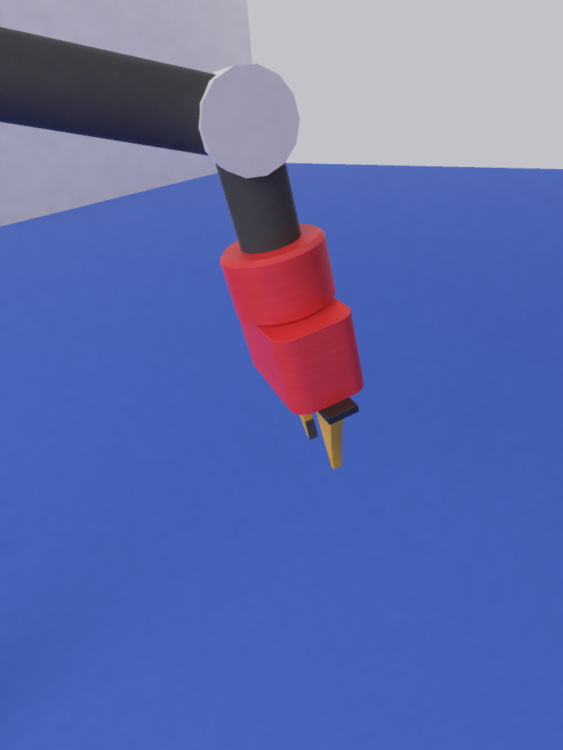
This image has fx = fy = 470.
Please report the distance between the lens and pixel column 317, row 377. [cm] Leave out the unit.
29.9

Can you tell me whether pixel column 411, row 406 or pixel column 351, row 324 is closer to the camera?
pixel column 351, row 324

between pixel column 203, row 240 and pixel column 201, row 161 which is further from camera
pixel column 201, row 161

